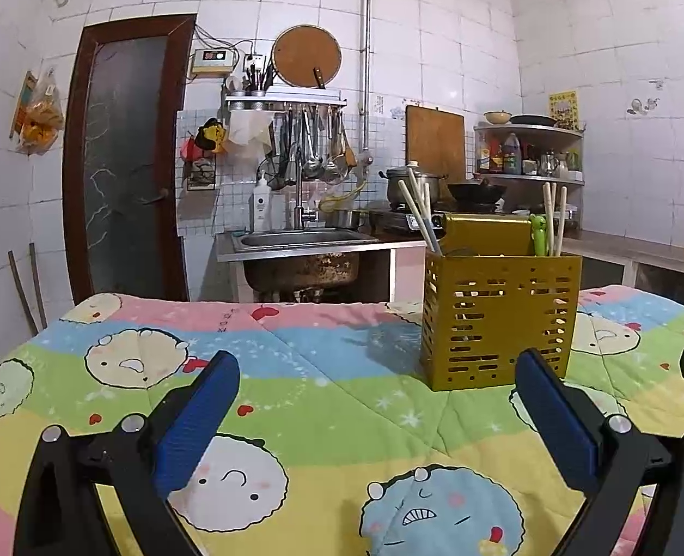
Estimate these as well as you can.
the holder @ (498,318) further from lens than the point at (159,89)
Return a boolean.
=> False
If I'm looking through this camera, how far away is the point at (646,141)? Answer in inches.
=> 47.4
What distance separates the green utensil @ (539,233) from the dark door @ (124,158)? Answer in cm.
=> 166.1
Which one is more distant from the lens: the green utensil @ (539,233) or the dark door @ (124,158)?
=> dark door
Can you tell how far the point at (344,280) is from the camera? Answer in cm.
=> 126.2
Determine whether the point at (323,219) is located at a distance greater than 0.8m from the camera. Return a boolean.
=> True
